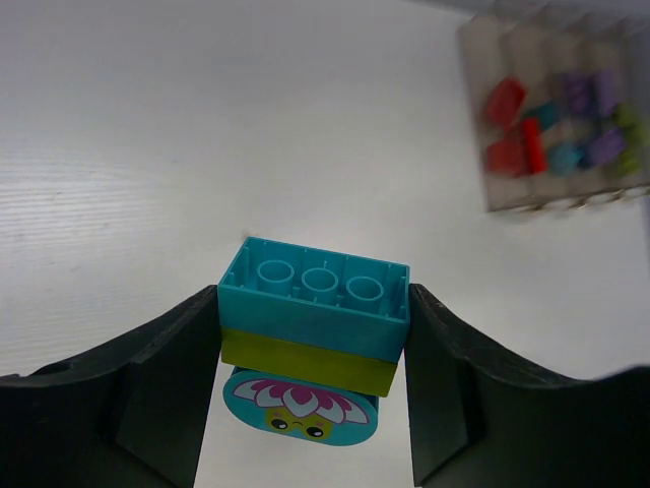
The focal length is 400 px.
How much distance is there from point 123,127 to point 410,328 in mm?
285

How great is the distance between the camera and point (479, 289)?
44.1cm

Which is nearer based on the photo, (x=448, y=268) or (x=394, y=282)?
(x=394, y=282)

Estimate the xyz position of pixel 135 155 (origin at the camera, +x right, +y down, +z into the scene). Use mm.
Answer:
(-144, -74, 307)

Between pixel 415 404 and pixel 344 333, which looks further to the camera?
pixel 344 333

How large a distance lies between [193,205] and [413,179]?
0.734 feet

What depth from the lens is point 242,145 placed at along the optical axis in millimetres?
342

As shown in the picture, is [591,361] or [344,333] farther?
[591,361]

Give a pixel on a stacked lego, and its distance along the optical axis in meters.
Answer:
[313,329], 0.131 meters

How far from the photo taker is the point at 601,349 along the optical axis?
52.1 centimetres

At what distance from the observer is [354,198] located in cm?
38.4

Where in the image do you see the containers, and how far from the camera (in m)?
(554,122), 0.477 m

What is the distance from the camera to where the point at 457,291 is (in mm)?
428

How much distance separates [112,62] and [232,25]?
107mm

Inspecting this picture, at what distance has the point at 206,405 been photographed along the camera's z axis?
0.126 meters

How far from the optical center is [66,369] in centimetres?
7.2

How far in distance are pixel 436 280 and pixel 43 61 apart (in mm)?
388

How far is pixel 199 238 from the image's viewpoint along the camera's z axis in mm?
323

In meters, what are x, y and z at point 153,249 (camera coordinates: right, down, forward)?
(-0.130, -0.001, 0.308)
